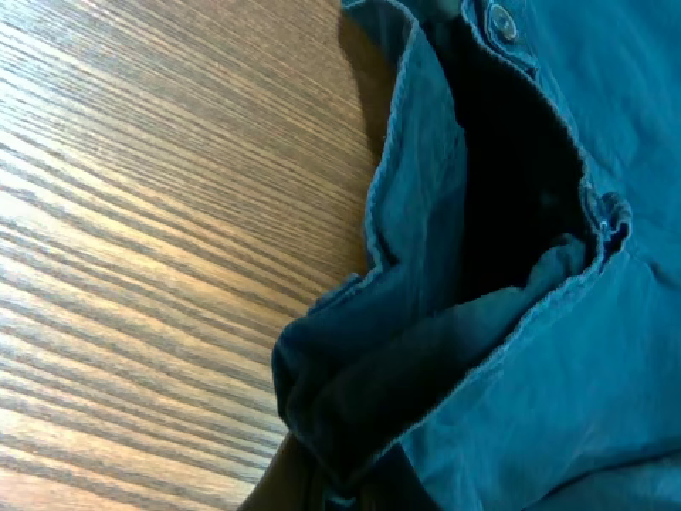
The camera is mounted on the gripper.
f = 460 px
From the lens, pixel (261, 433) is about 8 inches away.
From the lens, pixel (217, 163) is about 7 inches away.
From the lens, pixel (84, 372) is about 6 inches away.
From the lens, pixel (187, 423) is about 7 inches away.
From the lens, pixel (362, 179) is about 8 inches away.
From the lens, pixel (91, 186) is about 6 inches away.
